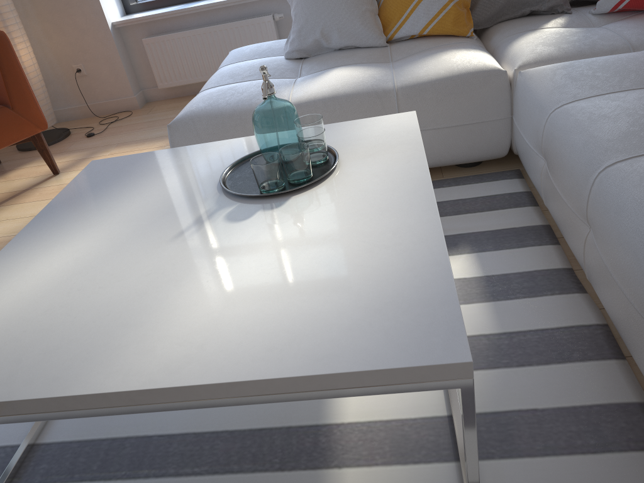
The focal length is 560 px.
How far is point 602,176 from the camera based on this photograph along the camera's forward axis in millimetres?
1298

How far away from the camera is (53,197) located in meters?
2.91

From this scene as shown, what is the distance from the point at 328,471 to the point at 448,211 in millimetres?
1116

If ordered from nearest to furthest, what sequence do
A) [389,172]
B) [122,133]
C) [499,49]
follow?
[389,172] → [499,49] → [122,133]

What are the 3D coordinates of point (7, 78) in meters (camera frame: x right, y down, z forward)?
(-1.61, -0.84, 2.87)

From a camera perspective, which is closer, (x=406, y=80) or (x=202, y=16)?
(x=406, y=80)

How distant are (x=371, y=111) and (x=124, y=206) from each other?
103cm

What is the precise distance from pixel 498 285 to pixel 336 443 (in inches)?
26.9

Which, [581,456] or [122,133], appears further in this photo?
[122,133]

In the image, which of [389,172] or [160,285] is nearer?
[160,285]

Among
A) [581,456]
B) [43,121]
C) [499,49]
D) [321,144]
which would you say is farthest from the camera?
[43,121]

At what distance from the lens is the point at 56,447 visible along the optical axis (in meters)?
1.40

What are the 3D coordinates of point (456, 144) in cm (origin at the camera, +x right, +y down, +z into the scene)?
(52, -38, 216)

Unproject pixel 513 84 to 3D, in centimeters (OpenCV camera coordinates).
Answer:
(70, -57, 204)

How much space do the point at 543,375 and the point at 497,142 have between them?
1103 millimetres

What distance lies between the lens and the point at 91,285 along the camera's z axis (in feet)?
3.89

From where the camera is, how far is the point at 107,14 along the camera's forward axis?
3817 millimetres

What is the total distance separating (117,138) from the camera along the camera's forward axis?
3589mm

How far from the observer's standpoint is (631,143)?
52.6 inches

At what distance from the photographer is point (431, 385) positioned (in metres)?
0.83

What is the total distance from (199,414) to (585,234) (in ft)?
3.53

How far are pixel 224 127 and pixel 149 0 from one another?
8.08 ft

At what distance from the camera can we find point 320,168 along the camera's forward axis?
148 cm
